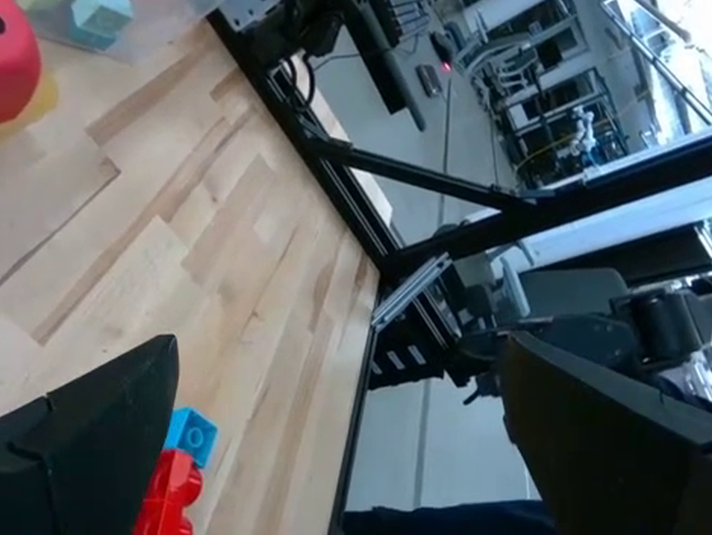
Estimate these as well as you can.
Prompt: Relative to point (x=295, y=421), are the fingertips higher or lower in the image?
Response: In the image, the fingertips appear higher than point (x=295, y=421).

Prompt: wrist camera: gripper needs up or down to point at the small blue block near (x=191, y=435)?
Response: Down from the camera's view.

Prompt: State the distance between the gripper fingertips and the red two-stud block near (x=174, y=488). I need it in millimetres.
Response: About 252mm straight-line.

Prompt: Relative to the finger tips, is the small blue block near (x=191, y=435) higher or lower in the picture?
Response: The small blue block near (x=191, y=435) is lower in the picture.

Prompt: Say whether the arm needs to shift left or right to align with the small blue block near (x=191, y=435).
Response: Left for the small blue block near (x=191, y=435).

